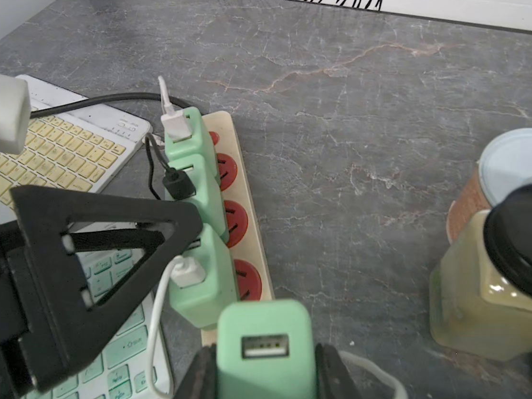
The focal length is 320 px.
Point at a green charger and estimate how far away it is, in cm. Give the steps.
Location: (264, 351)
Edges: (216, 386), (316, 380)
Span in the image = √((316 - 216)² + (386 - 380)²) = 100 px
Physical span ≈ 2.5 cm
Distance from the camera = focal length · physical span / span in the image = 320 · 2.5 / 100 = 8.0 cm
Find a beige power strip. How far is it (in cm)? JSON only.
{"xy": [245, 243], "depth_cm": 21.7}
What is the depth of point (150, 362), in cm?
19.3
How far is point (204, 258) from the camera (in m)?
0.16
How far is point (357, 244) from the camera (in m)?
0.23
